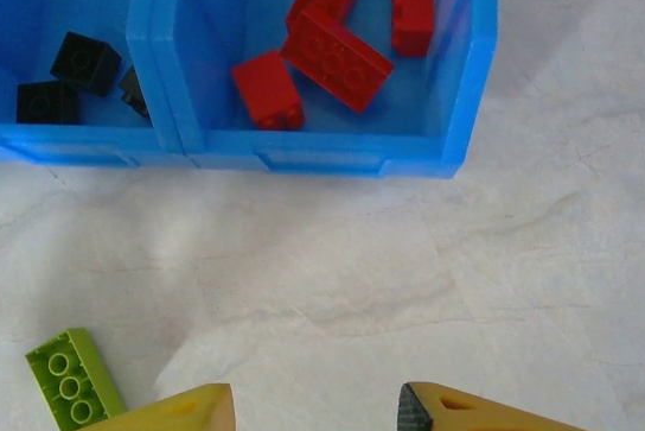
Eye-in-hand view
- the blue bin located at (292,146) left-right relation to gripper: Left
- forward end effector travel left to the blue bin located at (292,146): 7.1 inches
